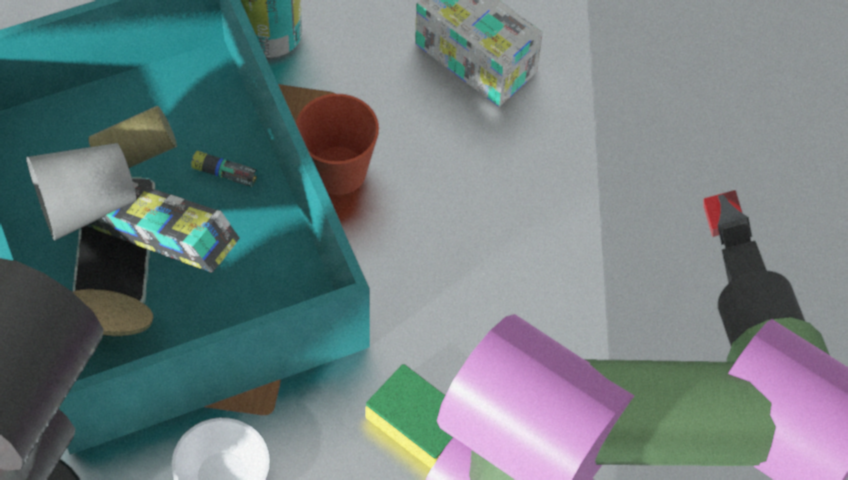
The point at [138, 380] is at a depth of 166cm.
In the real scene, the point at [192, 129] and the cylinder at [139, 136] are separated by 14cm, point to point.
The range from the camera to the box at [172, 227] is 172cm.
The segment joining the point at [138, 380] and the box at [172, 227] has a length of 15cm.
